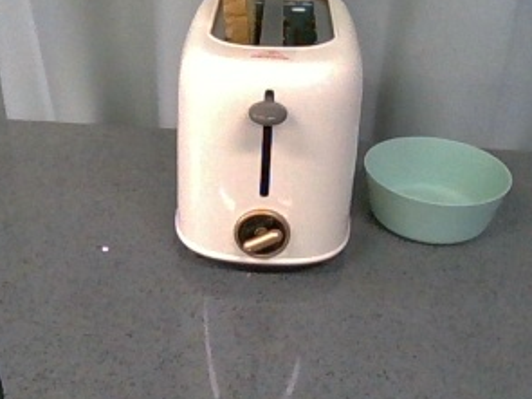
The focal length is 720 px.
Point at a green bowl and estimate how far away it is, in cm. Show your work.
Pixel: (464, 185)
Opposite edges: (368, 190), (509, 190)
Apparent span = 509 - 368 = 141 px
Real span: about 11.4 cm
Depth = focal length * real span / apparent span = 720 * 11.4 / 141 = 58.2 cm
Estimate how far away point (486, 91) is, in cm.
70.9
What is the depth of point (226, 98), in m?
0.47
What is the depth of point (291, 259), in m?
0.52
